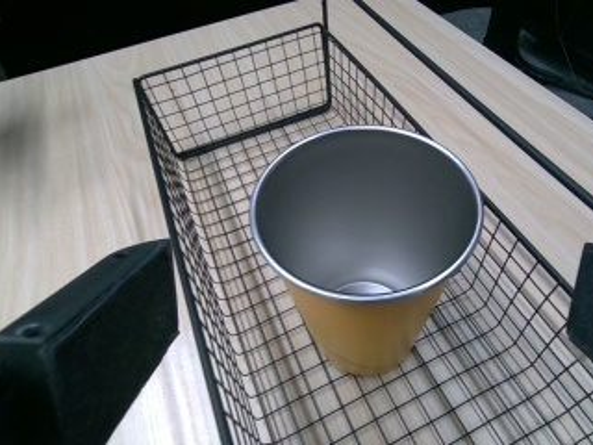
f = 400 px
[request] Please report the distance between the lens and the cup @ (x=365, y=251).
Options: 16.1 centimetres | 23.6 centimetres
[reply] 23.6 centimetres
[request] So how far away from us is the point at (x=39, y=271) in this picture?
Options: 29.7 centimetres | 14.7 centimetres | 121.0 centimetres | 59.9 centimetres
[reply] 29.7 centimetres
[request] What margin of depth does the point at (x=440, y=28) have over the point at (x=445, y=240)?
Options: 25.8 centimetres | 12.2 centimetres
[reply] 25.8 centimetres
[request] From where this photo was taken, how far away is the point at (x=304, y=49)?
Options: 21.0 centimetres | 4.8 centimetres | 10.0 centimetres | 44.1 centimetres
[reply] 44.1 centimetres
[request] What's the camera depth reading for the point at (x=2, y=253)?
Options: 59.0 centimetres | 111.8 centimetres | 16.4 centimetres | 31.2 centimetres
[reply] 31.2 centimetres
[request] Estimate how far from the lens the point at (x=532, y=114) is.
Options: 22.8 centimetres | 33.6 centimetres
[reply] 33.6 centimetres
